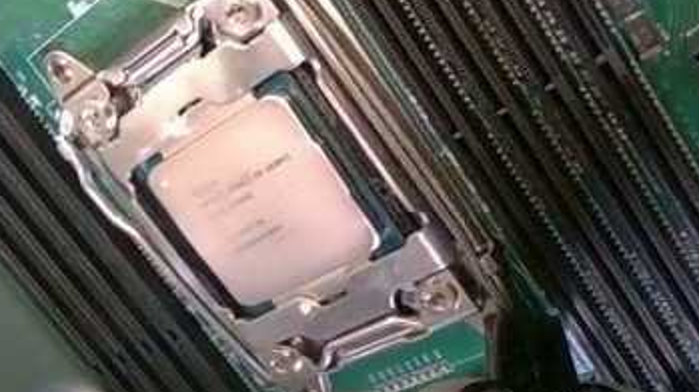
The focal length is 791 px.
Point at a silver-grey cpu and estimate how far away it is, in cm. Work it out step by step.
Location: (269, 202)
Edges: (205, 127), (314, 278)
Span in the image = sqrt((314 - 205)^2 + (278 - 127)^2) = 186 px
Real span: about 3.9 cm
Depth = focal length * real span / span in the image = 791 * 3.9 / 186 = 16.6 cm
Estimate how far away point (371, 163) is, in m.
0.16
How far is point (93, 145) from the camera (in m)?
0.17
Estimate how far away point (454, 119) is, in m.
0.15
